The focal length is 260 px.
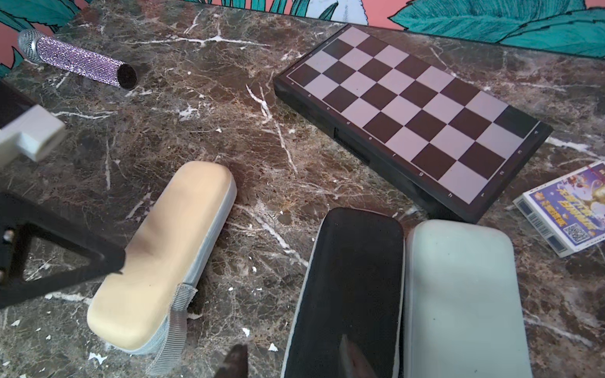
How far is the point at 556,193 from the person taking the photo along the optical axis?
0.263 metres

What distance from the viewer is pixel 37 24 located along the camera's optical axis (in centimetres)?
52.6

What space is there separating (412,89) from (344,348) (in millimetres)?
309

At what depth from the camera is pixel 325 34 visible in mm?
442

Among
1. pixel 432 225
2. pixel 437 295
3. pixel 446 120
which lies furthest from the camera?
pixel 446 120

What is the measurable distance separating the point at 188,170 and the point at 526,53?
46.9 cm

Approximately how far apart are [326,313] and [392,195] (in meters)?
0.148

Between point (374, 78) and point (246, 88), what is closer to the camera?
point (374, 78)

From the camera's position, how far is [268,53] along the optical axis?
43.0cm

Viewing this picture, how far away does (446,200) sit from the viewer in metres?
0.254

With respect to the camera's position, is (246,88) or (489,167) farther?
(246,88)

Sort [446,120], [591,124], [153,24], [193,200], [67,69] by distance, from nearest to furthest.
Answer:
[193,200], [446,120], [591,124], [67,69], [153,24]

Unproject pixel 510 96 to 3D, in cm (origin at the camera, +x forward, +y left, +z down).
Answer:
(35.2, -26.2, -10.8)

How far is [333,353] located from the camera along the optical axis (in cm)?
18.2

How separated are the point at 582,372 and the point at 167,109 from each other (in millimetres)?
517

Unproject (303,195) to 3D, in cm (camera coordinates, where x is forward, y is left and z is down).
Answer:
(29.9, 0.0, 0.9)

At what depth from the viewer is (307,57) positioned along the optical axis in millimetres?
371

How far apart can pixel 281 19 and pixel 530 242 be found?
18.19 inches

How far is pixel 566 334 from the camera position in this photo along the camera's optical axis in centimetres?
22.1

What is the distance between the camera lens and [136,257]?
8.82 inches

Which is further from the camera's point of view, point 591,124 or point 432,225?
point 591,124

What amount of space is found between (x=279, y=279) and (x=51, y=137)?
0.216 m

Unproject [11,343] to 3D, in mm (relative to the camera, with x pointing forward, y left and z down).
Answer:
(235, 291, 144)
